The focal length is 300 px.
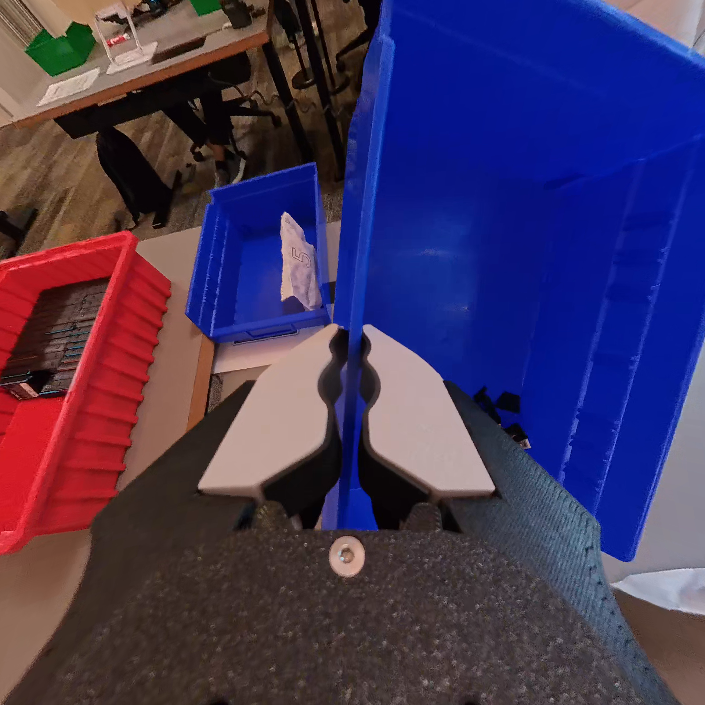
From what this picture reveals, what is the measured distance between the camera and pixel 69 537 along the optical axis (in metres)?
0.380

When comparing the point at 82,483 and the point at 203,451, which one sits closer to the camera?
the point at 203,451

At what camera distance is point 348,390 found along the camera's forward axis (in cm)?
12.4

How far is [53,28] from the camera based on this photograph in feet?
9.861

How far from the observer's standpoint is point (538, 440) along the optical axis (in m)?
0.252

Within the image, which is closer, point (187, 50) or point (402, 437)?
point (402, 437)

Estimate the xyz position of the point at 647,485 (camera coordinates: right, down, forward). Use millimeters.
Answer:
(186, 84, 187)

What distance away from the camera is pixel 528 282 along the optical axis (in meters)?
0.248

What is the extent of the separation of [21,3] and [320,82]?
393.5 cm

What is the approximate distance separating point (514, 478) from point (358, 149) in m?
0.143

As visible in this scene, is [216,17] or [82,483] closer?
[82,483]

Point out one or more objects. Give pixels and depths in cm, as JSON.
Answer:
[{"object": "smaller blue bin", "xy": [263, 259], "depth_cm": 59.8}, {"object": "red bin", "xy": [87, 381], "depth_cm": 36.8}, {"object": "crumpled white bag", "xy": [299, 263], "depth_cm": 49.5}, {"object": "large blue bin", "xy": [515, 248], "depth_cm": 24.0}]

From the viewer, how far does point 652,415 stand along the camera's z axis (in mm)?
188

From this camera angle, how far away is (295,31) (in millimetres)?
1742

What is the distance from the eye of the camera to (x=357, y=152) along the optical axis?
142 millimetres

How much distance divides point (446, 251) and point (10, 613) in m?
0.633

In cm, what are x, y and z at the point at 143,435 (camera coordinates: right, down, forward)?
(-29.7, 11.8, 41.9)

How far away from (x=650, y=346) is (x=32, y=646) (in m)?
0.666
